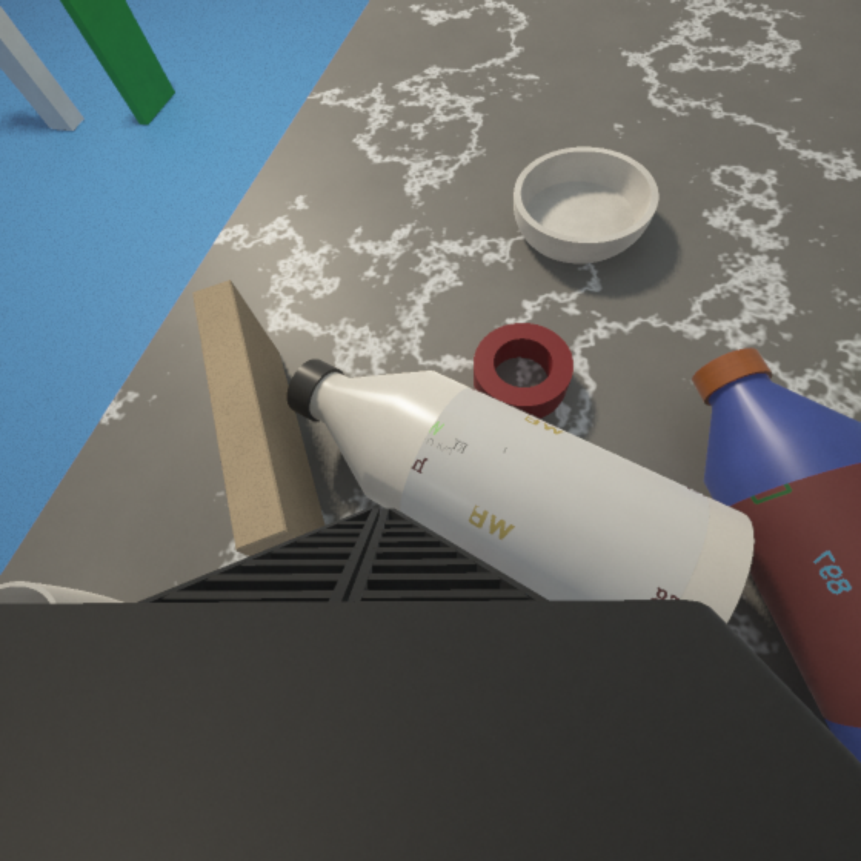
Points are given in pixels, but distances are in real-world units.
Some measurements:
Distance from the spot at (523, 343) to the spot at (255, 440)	15.3cm
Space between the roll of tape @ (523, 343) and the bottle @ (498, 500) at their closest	1.5cm
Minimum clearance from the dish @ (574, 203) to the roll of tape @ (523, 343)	6.3cm
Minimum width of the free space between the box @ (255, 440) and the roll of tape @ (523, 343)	10.3cm
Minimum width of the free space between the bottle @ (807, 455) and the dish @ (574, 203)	10.3cm
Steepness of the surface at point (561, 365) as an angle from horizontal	0°
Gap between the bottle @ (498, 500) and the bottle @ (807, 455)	0.4cm
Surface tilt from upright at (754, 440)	38°
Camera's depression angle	64°
